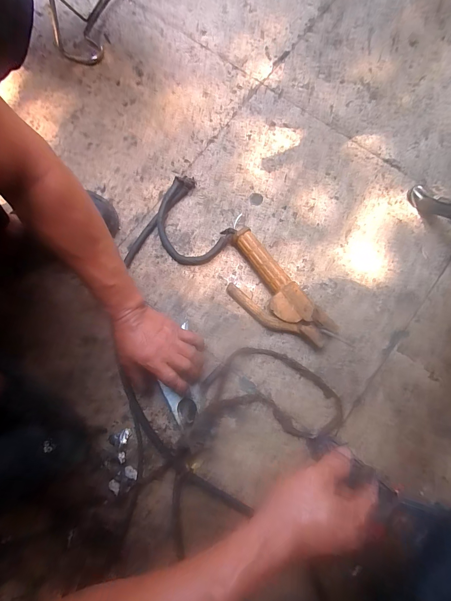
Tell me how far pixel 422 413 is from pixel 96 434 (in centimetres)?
53.0

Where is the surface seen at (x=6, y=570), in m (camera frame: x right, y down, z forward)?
(-0.334, 0.412, 0.439)

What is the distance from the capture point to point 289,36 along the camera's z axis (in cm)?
58.7

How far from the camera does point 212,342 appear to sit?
1.611 feet

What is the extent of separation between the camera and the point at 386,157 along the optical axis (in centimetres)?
54.2

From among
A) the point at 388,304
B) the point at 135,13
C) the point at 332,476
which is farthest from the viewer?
the point at 135,13

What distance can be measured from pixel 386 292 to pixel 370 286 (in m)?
0.03

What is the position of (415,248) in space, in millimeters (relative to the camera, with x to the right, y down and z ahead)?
(340, -94, 516)

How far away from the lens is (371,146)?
0.55m

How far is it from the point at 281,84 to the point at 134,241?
0.42 meters

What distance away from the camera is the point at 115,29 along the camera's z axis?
615 millimetres

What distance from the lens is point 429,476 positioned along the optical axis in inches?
17.93

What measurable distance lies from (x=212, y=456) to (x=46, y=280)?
1.369ft

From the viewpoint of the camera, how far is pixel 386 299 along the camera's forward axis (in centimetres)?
50.2

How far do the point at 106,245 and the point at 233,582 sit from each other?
34.6 cm

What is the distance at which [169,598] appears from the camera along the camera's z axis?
209 millimetres

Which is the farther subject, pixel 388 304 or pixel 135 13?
pixel 135 13

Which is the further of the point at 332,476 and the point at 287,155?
the point at 287,155

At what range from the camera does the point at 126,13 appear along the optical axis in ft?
2.03

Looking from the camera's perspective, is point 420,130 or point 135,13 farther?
point 135,13

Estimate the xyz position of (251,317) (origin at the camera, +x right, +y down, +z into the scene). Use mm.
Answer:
(44, 29, 496)

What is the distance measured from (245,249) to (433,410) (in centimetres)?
40.9

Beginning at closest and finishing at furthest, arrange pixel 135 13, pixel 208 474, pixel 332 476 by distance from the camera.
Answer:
pixel 332 476 < pixel 208 474 < pixel 135 13
